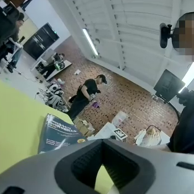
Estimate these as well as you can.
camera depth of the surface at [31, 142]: 0.23 m
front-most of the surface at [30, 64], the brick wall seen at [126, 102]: The brick wall seen at [126, 102]
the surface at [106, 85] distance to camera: 3.26 m
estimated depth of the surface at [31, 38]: 5.41 m
